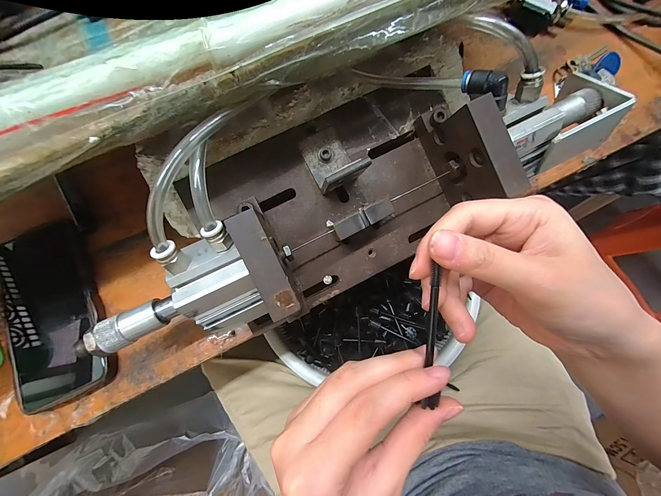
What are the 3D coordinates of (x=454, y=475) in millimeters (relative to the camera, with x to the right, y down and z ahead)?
(121, 224, 273)

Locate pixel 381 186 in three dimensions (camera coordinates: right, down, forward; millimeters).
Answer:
(46, -55, 249)

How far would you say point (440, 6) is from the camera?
175 millimetres

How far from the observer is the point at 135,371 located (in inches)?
9.98

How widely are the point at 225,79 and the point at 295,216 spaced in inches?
4.38

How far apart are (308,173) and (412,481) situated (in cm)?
33.3

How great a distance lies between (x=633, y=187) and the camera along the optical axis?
50.9 cm

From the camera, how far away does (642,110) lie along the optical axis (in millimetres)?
306

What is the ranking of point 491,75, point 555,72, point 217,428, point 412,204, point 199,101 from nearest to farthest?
point 199,101
point 491,75
point 412,204
point 555,72
point 217,428

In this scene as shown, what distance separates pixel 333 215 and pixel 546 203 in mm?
149

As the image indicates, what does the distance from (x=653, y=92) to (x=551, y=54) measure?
117mm

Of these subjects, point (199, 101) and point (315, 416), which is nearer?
point (315, 416)

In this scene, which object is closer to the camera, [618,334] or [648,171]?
[618,334]

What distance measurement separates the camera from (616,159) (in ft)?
1.65

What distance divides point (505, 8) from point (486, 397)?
1.593 ft

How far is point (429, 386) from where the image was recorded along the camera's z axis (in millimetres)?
133

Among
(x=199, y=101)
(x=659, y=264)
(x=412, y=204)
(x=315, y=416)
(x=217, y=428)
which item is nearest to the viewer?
(x=315, y=416)

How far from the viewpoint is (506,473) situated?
257mm

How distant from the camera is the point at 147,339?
258 mm

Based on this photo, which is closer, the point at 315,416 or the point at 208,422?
the point at 315,416

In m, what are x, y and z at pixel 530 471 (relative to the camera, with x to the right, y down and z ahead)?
(0.186, 0.207, 0.258)

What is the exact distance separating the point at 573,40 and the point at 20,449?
70.5 cm

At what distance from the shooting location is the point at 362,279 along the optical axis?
25.2 centimetres
